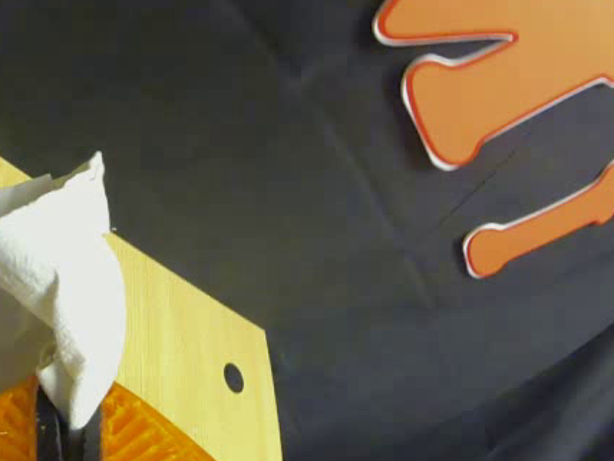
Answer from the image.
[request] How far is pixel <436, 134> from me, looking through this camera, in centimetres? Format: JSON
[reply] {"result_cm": 45.7}
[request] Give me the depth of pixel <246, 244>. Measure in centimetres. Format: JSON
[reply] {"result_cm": 56.0}
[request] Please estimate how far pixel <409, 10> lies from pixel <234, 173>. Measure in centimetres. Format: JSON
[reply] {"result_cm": 24.8}
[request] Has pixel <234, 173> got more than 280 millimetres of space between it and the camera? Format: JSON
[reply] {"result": true}
